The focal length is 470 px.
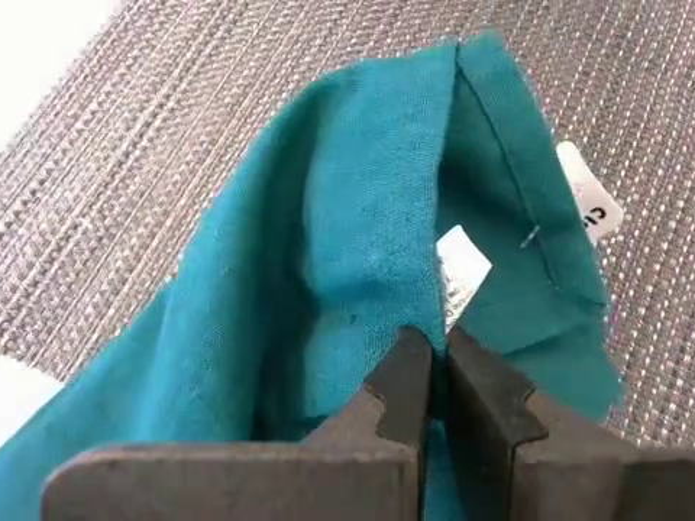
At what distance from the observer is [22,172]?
0.21 m

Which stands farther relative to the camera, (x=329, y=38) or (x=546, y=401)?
(x=329, y=38)

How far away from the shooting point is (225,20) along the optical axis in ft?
0.76

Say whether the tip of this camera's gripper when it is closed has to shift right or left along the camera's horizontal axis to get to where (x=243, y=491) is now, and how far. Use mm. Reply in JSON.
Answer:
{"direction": "left", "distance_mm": 28}

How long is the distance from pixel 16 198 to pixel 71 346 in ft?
0.23

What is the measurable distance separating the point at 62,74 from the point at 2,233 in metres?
0.08

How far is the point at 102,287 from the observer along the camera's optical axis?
19.9cm

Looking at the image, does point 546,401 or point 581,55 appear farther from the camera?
point 581,55

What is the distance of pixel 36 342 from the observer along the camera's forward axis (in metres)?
0.19

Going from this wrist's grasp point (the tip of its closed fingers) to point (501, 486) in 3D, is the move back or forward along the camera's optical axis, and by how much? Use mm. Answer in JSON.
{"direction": "back", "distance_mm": 47}

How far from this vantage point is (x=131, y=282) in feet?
0.65

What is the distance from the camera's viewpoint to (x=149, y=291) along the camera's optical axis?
19.7 cm

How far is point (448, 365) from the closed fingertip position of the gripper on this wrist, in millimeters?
21

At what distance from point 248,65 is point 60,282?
124 mm

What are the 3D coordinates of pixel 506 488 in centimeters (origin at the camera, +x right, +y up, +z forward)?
(2.1, -3.0, 5.9)

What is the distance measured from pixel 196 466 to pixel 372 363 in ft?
0.25

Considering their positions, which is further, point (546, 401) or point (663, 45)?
point (663, 45)

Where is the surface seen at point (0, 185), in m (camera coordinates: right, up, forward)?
(-0.146, 0.032, 0.212)

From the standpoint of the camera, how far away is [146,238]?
8.00 inches

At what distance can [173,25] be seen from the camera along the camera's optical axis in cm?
23.0

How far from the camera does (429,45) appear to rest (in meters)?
0.22

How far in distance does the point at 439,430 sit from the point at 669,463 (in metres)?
0.06

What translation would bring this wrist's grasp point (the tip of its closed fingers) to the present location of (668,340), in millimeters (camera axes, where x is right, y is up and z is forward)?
(113, -13, 75)

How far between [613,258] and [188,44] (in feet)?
0.71

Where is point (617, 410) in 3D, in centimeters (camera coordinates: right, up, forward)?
(10.7, -6.0, 17.6)
